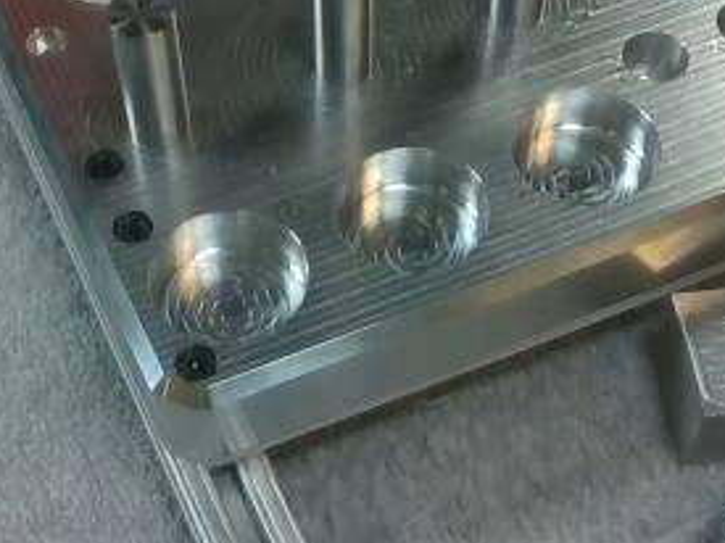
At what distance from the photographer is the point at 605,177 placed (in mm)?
414

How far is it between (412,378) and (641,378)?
76 mm

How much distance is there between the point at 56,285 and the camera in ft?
1.499

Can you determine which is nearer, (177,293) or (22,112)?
(177,293)

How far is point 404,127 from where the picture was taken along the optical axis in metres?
0.420

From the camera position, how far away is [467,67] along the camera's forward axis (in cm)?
43.3

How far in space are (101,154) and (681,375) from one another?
0.529ft

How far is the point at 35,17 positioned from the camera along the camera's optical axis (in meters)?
0.441

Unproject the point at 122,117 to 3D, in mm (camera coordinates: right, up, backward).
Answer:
(-62, 40, -420)

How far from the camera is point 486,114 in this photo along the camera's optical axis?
1.390 feet

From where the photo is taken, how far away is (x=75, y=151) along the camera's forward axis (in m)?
0.416

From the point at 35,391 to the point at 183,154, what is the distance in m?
0.080

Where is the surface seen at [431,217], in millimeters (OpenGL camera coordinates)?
(17, 14, -406)

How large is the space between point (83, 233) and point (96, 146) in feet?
0.083

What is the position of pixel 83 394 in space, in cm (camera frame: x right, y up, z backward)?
(-7.6, -3.3, -43.7)

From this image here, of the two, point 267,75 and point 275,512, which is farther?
point 267,75

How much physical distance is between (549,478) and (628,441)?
0.025 meters

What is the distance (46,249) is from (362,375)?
11.9 centimetres

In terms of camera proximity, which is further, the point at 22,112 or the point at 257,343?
the point at 22,112

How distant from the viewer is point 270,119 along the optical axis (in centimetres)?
42.0

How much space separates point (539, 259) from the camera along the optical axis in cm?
39.7
